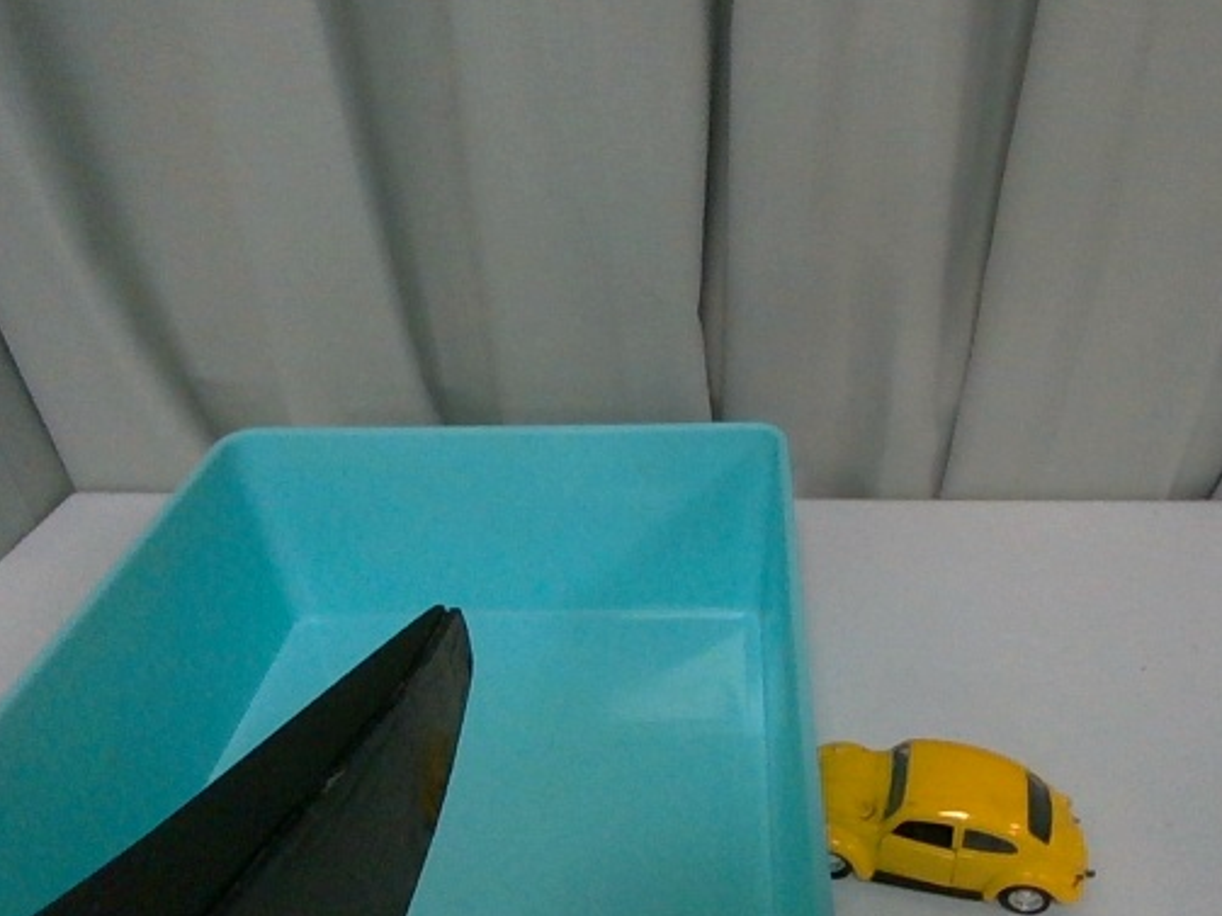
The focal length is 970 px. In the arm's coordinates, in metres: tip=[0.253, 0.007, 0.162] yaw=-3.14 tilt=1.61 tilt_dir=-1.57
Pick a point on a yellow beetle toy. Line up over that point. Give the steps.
Yellow beetle toy: pixel (953, 824)
Where the gripper would land: below the picture
Offset right in the picture ≈ 0.061 m
Offset up in the picture ≈ 0.143 m
Picture right, in the arm's axes = (cos(yaw), sin(yaw)) = (cos(-3.14), sin(-3.14)) = (-1.000, -0.002)
Picture up, in the arm's axes = (-sin(yaw), cos(yaw)) = (0.002, -1.000)
Move = offset right * picture right + offset up * picture up = 0.061 * (-1.000, -0.002) + 0.143 * (0.002, -1.000) = (-0.061, -0.143) m
New position = tip + move = (0.253, 0.007) + (-0.061, -0.143) = (0.192, -0.136) m
Length of the move = sqrt((-0.061)^2 + (-0.143)^2) = 0.155 m
Lined up already (within 0.02 m)? 0.155 >= 0.02, so no
